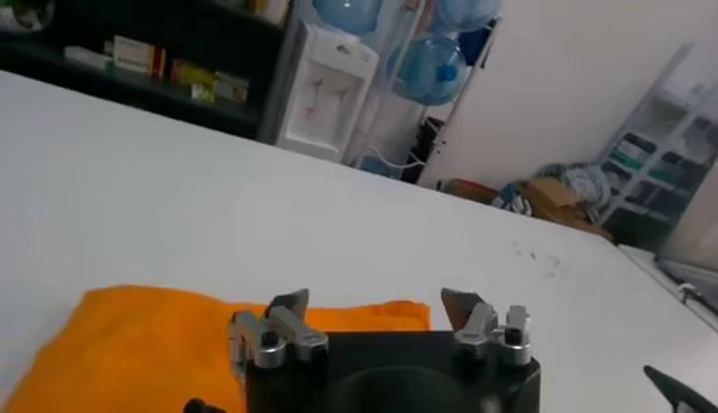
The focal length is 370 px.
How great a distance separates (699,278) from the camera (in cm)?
79.6

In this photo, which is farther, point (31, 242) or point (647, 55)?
point (647, 55)

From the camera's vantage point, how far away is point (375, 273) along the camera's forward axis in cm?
41.4

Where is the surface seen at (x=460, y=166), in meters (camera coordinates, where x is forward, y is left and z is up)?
(2.299, -0.612, 0.268)

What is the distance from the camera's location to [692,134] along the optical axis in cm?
223.5

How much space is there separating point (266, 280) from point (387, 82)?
139.6 cm

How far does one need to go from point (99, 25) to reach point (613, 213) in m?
2.996

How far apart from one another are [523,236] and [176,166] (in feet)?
1.889

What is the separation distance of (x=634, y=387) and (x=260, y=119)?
1.542 meters

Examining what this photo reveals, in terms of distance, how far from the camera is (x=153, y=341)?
0.241m

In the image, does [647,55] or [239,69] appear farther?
[647,55]

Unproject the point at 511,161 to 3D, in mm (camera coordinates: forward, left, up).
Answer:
(2351, -951, 311)

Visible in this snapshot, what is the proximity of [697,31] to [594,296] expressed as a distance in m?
2.464

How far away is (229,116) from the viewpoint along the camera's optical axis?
1523 mm

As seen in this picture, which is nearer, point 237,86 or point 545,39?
point 237,86

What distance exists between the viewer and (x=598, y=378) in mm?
408

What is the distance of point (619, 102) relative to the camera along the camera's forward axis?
2.269 m

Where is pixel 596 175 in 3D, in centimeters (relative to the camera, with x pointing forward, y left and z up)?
(235.7, -150.8, 22.0)

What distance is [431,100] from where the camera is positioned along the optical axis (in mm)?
1566

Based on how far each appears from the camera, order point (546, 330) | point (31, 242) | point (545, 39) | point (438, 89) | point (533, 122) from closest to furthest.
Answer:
point (31, 242)
point (546, 330)
point (438, 89)
point (545, 39)
point (533, 122)

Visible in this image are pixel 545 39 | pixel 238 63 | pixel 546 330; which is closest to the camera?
pixel 546 330

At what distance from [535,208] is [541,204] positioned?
41 mm

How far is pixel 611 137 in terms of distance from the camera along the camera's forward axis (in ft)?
7.923
